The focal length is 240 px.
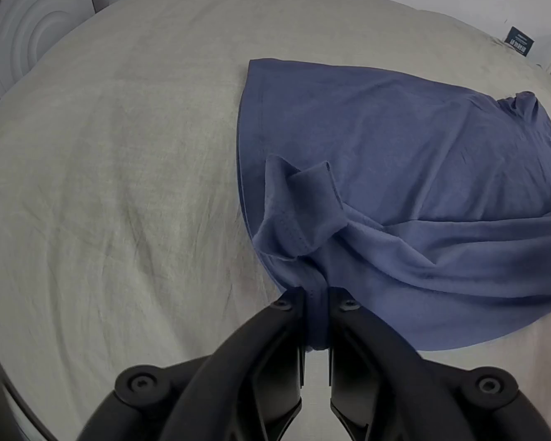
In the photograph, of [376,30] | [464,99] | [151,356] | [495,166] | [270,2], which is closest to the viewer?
[151,356]

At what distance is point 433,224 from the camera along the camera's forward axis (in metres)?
0.162

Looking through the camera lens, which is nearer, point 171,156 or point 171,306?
point 171,306

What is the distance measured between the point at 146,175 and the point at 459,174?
30.6cm

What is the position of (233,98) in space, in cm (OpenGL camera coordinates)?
(-5.0, 12.8, -22.9)

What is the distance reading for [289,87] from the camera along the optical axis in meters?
0.225

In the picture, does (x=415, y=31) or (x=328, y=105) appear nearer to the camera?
(x=328, y=105)

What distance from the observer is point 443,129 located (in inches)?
8.07

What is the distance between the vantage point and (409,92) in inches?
8.97

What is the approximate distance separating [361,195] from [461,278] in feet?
0.368

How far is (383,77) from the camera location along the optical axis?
238 millimetres

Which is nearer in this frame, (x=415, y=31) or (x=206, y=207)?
(x=206, y=207)

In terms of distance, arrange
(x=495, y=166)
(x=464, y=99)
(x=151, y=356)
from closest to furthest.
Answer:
(x=151, y=356) < (x=495, y=166) < (x=464, y=99)

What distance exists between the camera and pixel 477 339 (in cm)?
13.4

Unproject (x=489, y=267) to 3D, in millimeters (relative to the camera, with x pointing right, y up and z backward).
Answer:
(185, -50, -147)

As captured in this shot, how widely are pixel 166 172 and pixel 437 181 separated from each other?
250mm

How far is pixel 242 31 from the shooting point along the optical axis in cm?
30.0

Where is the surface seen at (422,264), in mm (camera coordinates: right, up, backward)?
(105, -35, -148)

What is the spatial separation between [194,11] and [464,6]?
968 millimetres

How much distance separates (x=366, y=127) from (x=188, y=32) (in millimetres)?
349

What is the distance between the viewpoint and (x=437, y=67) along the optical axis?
28.3 cm

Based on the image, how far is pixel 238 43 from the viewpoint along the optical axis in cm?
28.1

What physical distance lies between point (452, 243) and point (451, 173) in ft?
0.257
